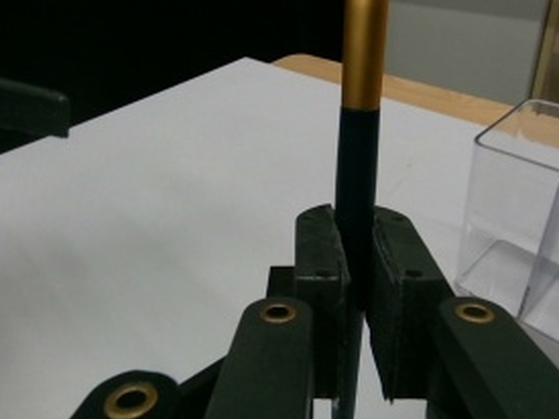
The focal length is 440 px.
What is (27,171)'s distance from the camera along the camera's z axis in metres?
0.451

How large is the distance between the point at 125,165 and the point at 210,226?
0.144m

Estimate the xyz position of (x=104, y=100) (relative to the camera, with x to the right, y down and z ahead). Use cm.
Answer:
(-44.5, -27.8, 116.3)

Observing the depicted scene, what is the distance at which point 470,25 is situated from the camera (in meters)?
1.353

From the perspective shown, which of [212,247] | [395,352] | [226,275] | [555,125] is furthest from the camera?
[212,247]

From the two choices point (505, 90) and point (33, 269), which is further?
point (505, 90)

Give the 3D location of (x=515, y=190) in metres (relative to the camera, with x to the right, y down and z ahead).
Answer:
(0.109, -0.009, 0.196)

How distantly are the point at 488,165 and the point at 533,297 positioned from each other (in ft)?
0.248

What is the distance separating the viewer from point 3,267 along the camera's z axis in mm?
336

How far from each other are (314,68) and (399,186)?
337mm

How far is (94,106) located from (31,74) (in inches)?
6.25

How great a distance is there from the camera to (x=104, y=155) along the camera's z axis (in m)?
0.458

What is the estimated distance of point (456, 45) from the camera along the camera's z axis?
1414mm

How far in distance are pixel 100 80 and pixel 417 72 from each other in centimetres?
105.2

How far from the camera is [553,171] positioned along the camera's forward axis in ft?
0.584

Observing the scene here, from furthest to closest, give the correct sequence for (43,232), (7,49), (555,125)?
(7,49) → (43,232) → (555,125)

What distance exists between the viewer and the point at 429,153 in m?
0.380

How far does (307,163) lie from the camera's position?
0.394 meters

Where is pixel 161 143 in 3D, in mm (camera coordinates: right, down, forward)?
(-120, -68, 465)

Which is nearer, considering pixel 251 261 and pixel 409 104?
pixel 251 261

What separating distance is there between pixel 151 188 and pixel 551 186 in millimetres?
315

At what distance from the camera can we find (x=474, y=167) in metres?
0.209

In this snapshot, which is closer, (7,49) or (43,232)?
(43,232)
